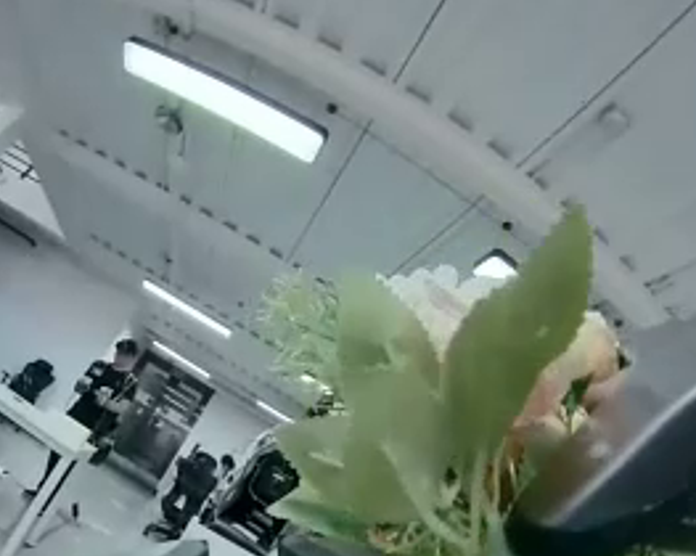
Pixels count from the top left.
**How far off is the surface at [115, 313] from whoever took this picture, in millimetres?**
4162 millimetres

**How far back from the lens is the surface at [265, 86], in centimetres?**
219.2 centimetres

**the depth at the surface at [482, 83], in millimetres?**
1801 millimetres

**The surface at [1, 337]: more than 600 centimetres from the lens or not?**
no

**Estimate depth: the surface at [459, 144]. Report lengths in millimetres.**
1971 millimetres

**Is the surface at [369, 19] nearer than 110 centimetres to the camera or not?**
no

